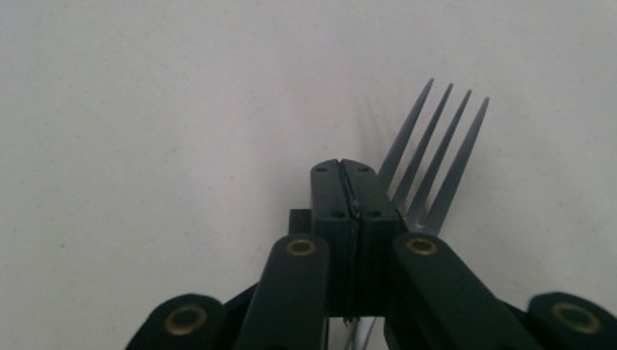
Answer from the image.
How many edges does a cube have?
A cube has twelve edges.
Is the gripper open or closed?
The gripper is closed, with its two fingertips together.
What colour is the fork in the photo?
The fork is silvery grey.
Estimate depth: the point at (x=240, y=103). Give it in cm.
12.5 centimeters
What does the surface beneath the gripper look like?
It is a plain, pale, off-white surface with a few tiny specks.
